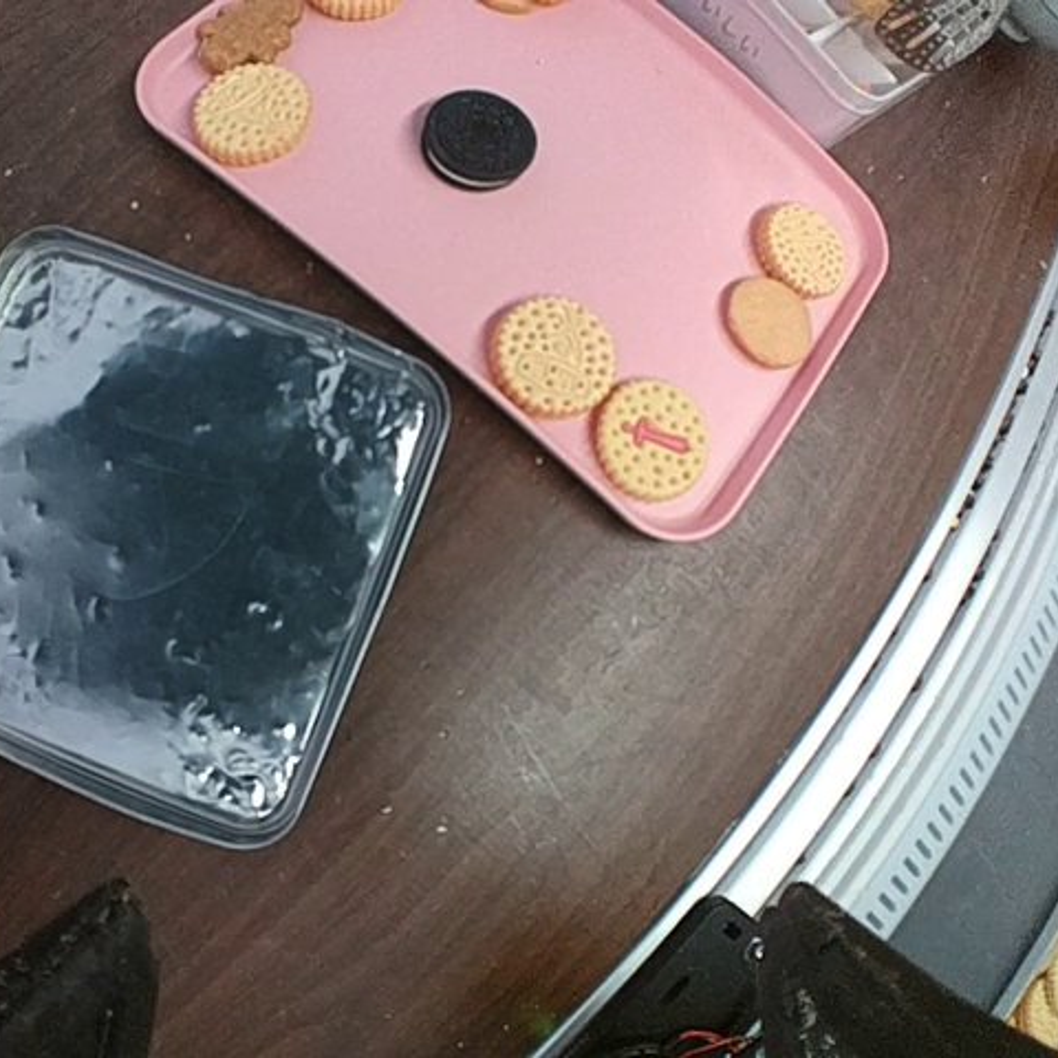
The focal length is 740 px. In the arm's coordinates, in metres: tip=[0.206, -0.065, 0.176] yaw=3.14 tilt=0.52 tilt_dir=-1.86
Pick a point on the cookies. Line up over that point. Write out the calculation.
Cookies: at (552, 353)
Going straight down, the gripper lands at: (382, 731)
Gap right in the image ≈ 0.061 m
Gap up in the image ≈ 0.138 m
Image right, in the arm's axes = (cos(yaw), sin(yaw)) = (cos(3.14), sin(3.14)) = (-1.000, 0.002)
Image up, in the arm's axes = (-sin(yaw), cos(yaw)) = (-0.002, -1.000)
Move = gap right × image right + gap up × image up = 0.061 × (-1.000, 0.002) + 0.138 × (-0.002, -1.000) = (-0.061, -0.138) m
Target = tip + move = (0.206, -0.065) + (-0.061, -0.138) = (0.145, -0.203) m
Distance to move = √((-0.061)² + (-0.138)²) = 0.151 m
Already lined up (within 0.02 m)? 0.151 ≥ 0.02, so no
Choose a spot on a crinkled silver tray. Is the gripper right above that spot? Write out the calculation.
Crinkled silver tray: at (144, 530)
Going straight down, the gripper lands at: (382, 731)
Gap right in the image ≈ -0.085 m
Gap up in the image ≈ 0.071 m
Image right, in the arm's axes = (cos(yaw), sin(yaw)) = (cos(3.14), sin(3.14)) = (-1.000, 0.002)
Image up, in the arm's axes = (-sin(yaw), cos(yaw)) = (-0.002, -1.000)
Move = gap right × image right + gap up × image up = -0.085 × (-1.000, 0.002) + 0.071 × (-0.002, -1.000) = (0.085, -0.071) m
Target = tip + move = (0.206, -0.065) + (0.085, -0.071) = (0.291, -0.136) m
Distance to move = √(0.085² + (-0.071)²) = 0.111 m
Lined up (within 0.02 m)? 0.111 ≥ 0.02, so no
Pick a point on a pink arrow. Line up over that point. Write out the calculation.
Pink arrow: at (651, 437)
Going straight down, the gripper lands at: (382, 731)
Gap right in the image ≈ 0.101 m
Gap up in the image ≈ 0.109 m
Image right, in the arm's axes = (cos(yaw), sin(yaw)) = (cos(3.14), sin(3.14)) = (-1.000, 0.002)
Image up, in the arm's axes = (-sin(yaw), cos(yaw)) = (-0.002, -1.000)
Move = gap right × image right + gap up × image up = 0.101 × (-1.000, 0.002) + 0.109 × (-0.002, -1.000) = (-0.101, -0.109) m
Target = tip + move = (0.206, -0.065) + (-0.101, -0.109) = (0.105, -0.174) m
Distance to move = √((-0.101)² + (-0.109)²) = 0.149 m
Already lined up (within 0.02 m)? 0.149 ≥ 0.02, so no
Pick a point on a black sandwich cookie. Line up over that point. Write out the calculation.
Black sandwich cookie: at (479, 137)
Going straight down, the gripper lands at: (382, 731)
Gap right in the image ≈ 0.034 m
Gap up in the image ≈ 0.229 m
Image right, in the arm's axes = (cos(yaw), sin(yaw)) = (cos(3.14), sin(3.14)) = (-1.000, 0.002)
Image up, in the arm's axes = (-sin(yaw), cos(yaw)) = (-0.002, -1.000)
Move = gap right × image right + gap up × image up = 0.034 × (-1.000, 0.002) + 0.229 × (-0.002, -1.000) = (-0.034, -0.229) m
Target = tip + move = (0.206, -0.065) + (-0.034, -0.229) = (0.172, -0.294) m
Distance to move = √((-0.034)² + (-0.229)²) = 0.232 m
Already lined up (within 0.02 m)? 0.232 ≥ 0.02, so no
